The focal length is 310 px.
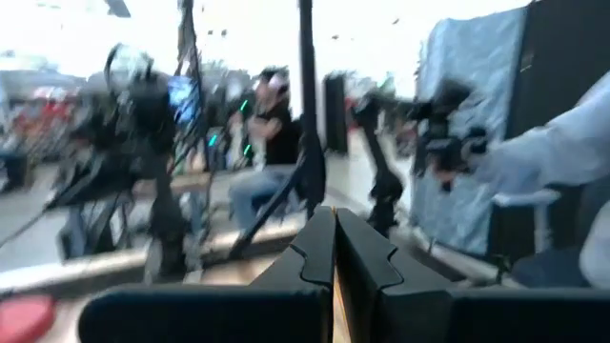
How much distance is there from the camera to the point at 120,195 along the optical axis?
42.3 centimetres

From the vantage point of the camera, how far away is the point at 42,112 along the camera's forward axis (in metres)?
4.066

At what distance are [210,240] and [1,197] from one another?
4919 mm

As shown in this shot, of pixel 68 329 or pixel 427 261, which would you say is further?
pixel 427 261

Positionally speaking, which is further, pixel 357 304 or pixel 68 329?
pixel 68 329

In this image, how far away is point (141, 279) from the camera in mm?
689

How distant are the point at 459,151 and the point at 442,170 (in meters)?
0.051

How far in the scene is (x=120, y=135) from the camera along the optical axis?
43.7 cm

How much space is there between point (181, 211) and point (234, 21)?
3.939 meters

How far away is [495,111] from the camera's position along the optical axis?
2044mm

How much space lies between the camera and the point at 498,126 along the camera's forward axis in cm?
204.7

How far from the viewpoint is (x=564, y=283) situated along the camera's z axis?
106.8 centimetres

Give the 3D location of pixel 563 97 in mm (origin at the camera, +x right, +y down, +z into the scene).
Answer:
(1470, -438, 1747)

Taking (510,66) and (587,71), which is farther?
(510,66)

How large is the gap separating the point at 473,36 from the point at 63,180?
2.384 metres

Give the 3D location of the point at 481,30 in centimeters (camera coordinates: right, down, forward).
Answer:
(115.2, -94.5, 201.5)

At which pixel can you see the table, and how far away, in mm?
[193,179], 1824 mm

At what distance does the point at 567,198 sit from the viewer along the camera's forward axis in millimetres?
1444
